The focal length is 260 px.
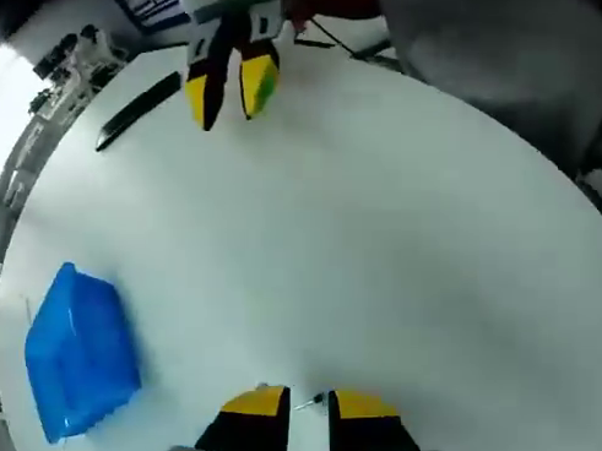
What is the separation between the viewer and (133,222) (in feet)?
0.714

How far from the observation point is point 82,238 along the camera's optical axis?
0.789 ft

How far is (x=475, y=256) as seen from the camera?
0.136 meters

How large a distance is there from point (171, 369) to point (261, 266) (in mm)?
103

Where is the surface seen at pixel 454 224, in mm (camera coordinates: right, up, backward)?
(99, 4, -147)

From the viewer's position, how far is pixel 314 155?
19.4 cm

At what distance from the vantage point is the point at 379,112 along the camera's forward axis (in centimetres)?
20.1

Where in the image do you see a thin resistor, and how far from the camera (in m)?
(315,398), 0.122 m

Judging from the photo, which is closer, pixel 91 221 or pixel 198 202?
pixel 198 202

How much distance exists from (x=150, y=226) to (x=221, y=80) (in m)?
0.142

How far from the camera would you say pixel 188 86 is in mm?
169

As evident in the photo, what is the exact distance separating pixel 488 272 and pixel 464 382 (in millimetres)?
70

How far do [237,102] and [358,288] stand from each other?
0.742 feet

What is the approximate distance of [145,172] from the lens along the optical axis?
9.65 inches

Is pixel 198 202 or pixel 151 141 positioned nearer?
pixel 198 202

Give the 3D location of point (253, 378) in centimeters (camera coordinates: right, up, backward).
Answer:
(-3.0, -9.2, -13.5)

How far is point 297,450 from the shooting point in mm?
110

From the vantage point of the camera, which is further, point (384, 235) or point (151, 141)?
point (151, 141)
